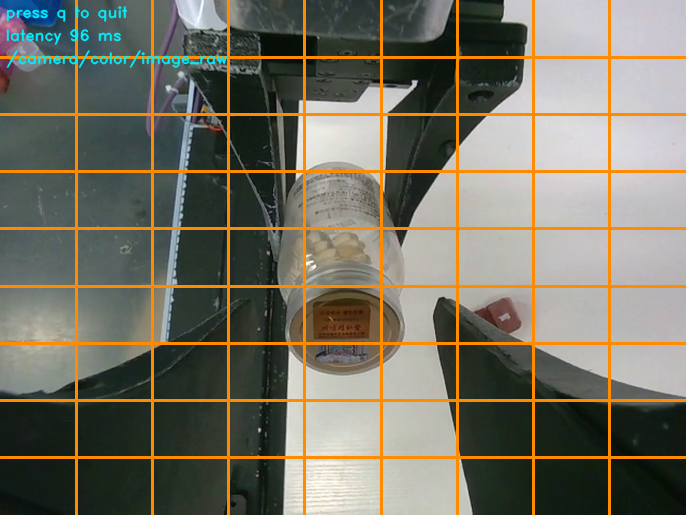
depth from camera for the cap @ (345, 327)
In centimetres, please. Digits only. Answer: 14.2
